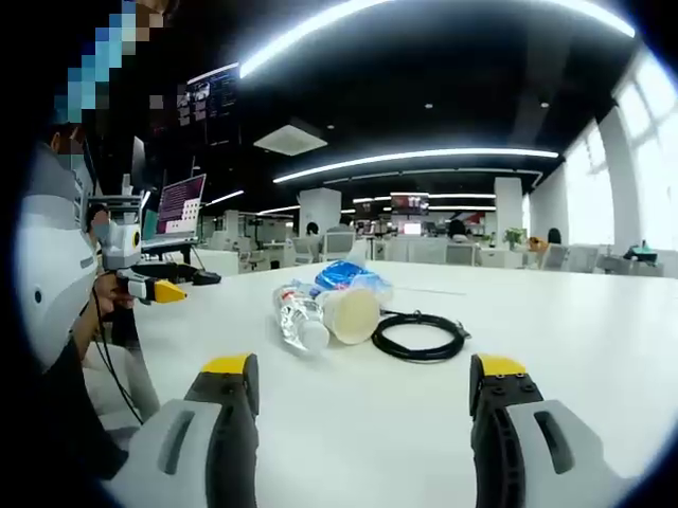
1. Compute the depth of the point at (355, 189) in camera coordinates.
543.4 centimetres
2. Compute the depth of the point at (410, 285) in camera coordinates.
64.8 centimetres
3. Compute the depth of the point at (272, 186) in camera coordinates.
499.6 centimetres
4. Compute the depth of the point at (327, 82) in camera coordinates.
211.3 centimetres
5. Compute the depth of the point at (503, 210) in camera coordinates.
455.4 centimetres
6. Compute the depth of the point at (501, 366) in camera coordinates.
8.1 centimetres
